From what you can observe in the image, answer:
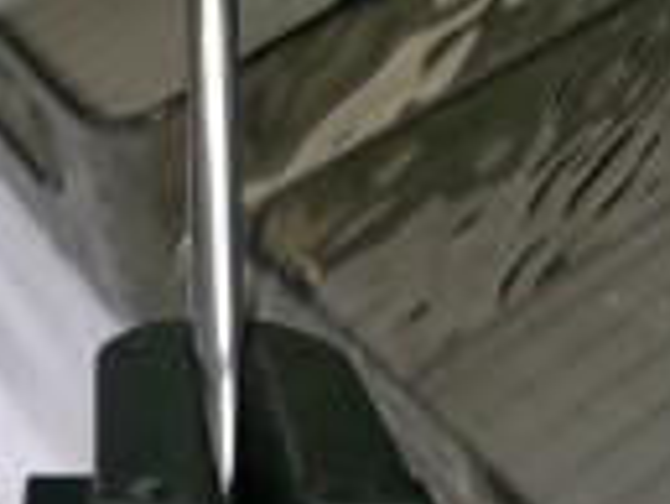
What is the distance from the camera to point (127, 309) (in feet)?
0.825

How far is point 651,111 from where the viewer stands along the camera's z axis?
25.3 cm

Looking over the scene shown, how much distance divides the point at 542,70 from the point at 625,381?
76 mm

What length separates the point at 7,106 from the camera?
249 millimetres

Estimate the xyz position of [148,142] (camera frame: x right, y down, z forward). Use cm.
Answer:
(-3.4, -2.0, 20.3)

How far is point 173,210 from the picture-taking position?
0.729 feet

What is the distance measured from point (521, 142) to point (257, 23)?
132 mm

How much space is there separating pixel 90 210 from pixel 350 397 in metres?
0.152

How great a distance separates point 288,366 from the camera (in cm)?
9.5

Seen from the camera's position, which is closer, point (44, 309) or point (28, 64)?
point (28, 64)

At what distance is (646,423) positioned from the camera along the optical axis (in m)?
0.247

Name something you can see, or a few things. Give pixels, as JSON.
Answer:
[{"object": "chopstick", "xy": [205, 38]}]

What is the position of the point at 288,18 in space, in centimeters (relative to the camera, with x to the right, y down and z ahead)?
(-1.5, -6.7, 33.7)

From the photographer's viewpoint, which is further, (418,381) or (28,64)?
(418,381)

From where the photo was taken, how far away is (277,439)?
0.275 ft

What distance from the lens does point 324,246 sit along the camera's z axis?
0.662 ft

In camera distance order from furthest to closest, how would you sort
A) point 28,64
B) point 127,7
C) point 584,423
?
point 127,7 → point 584,423 → point 28,64

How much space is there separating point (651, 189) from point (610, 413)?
5.7 centimetres
